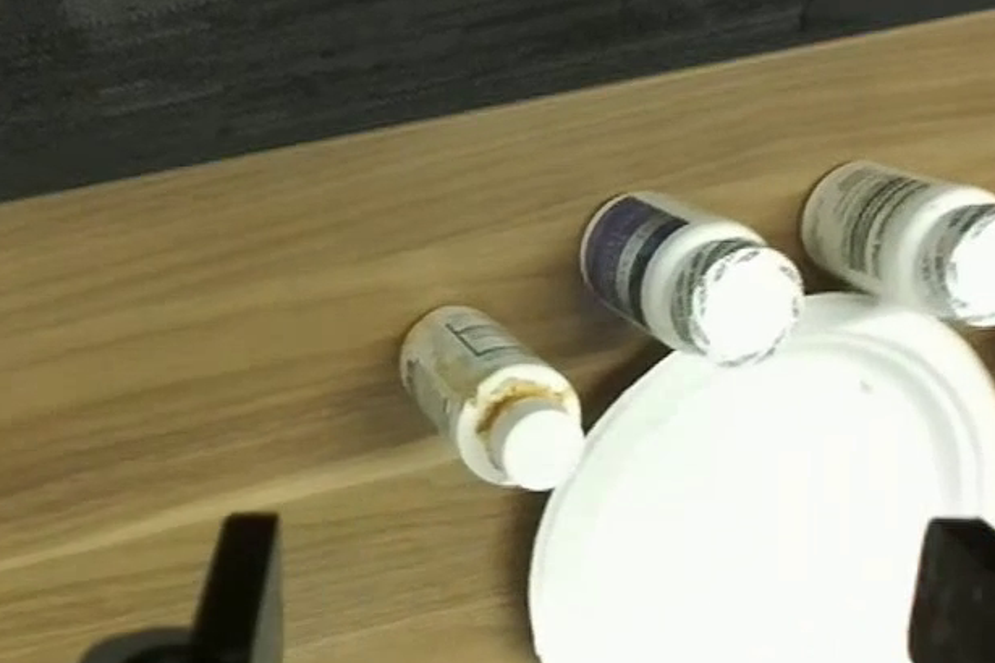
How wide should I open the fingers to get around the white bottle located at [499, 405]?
Maybe 3.8cm.
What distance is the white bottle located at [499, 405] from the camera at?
Its depth is about 37.1cm.
